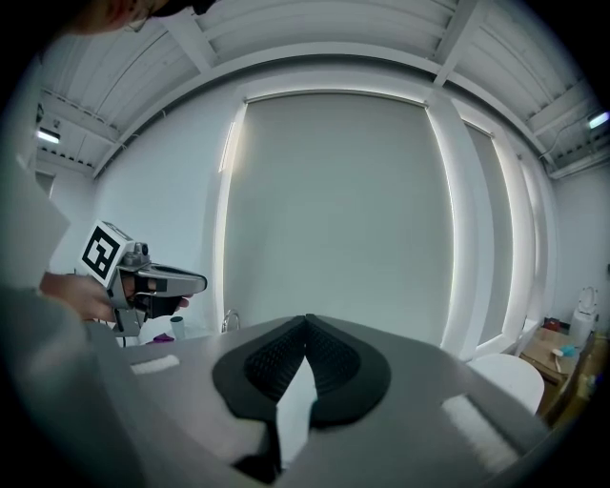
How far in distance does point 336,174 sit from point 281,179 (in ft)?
1.06

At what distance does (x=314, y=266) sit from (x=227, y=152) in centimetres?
91.5

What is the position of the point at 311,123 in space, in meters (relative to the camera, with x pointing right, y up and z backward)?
(0.037, 0.811, -0.803)

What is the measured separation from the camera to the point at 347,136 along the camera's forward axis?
2.554 ft

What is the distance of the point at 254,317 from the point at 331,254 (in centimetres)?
59.0

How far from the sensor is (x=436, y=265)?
69.9 cm

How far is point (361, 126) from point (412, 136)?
380 millimetres

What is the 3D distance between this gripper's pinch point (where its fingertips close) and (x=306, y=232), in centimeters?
67.8

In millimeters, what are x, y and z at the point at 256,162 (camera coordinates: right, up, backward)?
(-311, 518, -821)

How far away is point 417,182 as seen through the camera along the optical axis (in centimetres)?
72.9

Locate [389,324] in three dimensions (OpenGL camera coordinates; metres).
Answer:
(0.490, -0.474, -0.712)

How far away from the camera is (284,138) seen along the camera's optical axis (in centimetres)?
81.3

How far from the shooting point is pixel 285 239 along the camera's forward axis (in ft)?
2.57

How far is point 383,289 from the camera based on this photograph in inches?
28.60

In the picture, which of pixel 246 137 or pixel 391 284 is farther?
pixel 246 137

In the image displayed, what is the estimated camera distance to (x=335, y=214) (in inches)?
30.14

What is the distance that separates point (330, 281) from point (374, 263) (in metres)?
0.26

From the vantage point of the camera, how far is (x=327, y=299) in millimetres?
749

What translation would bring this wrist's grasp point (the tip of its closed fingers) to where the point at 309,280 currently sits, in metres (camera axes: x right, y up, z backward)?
(0.026, -0.146, -0.655)

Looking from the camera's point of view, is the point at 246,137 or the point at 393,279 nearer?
the point at 393,279

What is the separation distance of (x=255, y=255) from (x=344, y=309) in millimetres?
579

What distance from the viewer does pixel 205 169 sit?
714mm

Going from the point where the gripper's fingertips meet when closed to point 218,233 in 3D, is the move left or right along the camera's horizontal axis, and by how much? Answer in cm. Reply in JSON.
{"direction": "left", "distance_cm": 51.8}

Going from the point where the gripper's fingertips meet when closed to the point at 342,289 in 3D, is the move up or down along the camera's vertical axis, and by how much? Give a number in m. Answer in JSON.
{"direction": "down", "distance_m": 0.193}
